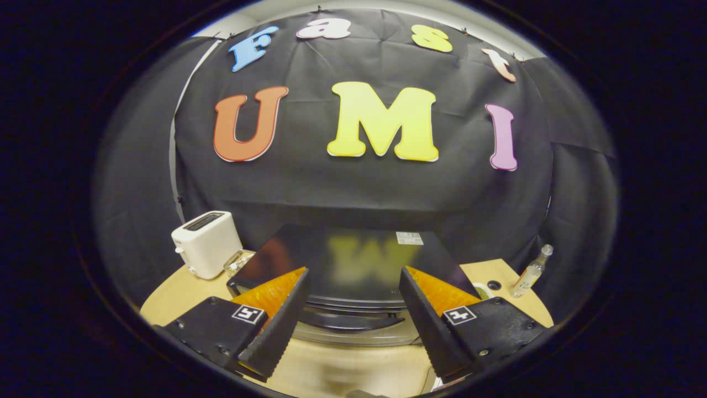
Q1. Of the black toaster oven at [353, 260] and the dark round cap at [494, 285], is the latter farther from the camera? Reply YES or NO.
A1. YES

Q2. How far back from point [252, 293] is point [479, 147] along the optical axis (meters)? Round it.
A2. 0.42m

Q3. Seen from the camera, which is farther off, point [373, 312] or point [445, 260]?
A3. point [445, 260]

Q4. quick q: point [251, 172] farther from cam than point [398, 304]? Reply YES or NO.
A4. YES

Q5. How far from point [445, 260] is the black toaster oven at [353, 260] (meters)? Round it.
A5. 0.15m

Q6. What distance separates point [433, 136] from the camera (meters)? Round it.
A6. 0.52m

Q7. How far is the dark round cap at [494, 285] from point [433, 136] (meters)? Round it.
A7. 0.59m

